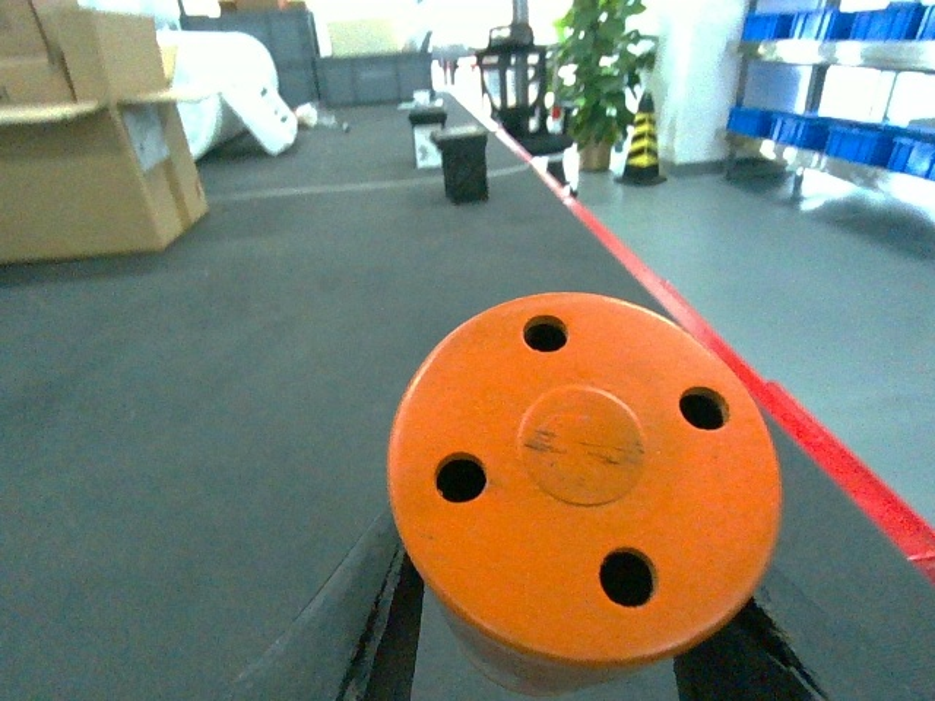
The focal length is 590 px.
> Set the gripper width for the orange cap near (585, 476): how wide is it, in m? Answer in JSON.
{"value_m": 0.043}
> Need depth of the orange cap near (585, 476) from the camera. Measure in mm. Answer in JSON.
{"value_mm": 64}
